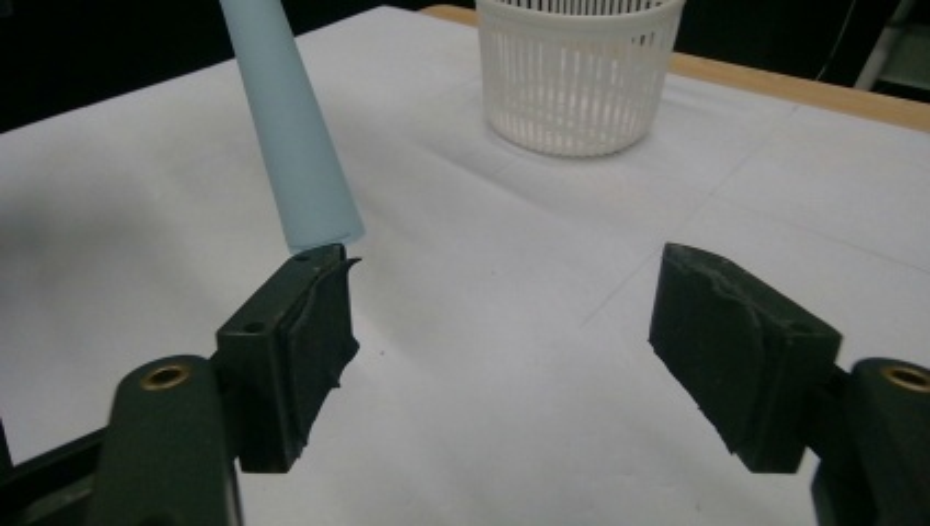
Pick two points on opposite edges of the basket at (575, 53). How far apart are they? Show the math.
Real size ~ 11.7 cm
Edge pixels: (483, 77), (663, 77)
Size in the image = 663 - 483 = 180 px
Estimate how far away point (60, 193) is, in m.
0.34
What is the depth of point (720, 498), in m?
0.16
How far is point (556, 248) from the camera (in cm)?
26.1
